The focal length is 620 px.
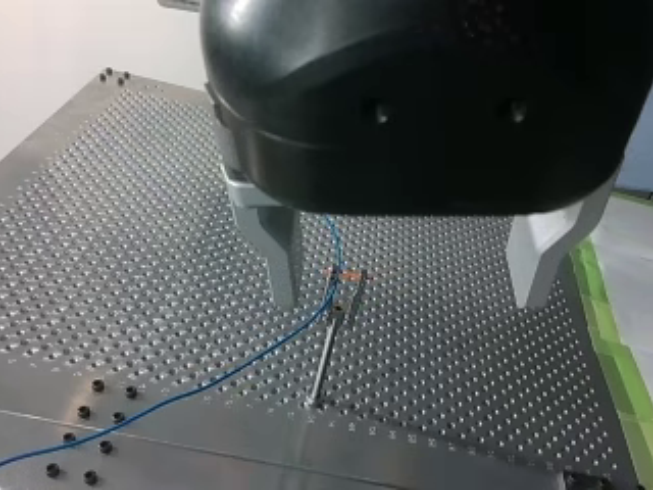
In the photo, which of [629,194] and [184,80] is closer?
[629,194]

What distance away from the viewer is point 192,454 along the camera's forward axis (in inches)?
21.25

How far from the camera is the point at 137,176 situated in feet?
2.842

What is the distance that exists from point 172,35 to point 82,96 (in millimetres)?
587

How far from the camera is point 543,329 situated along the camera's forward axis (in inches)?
30.04

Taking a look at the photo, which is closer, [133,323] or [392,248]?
[133,323]

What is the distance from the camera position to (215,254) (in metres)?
0.764

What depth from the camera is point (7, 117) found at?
5.633ft

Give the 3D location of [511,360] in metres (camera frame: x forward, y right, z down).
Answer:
(0.706, 0.214, 0.134)

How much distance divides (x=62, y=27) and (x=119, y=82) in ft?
1.976

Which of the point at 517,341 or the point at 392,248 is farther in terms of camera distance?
the point at 392,248

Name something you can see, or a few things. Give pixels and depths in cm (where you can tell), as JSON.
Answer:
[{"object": "cable", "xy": [227, 376]}, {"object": "clipped post", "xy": [331, 331], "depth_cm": 55.3}]

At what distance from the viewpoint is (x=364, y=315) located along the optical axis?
2.374ft

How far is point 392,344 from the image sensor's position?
0.694 meters

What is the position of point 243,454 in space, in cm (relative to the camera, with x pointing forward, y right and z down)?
(54.7, -7.3, 18.4)

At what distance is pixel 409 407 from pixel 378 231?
308 mm

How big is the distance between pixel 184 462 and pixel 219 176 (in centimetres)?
47.4

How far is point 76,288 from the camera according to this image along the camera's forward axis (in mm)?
675
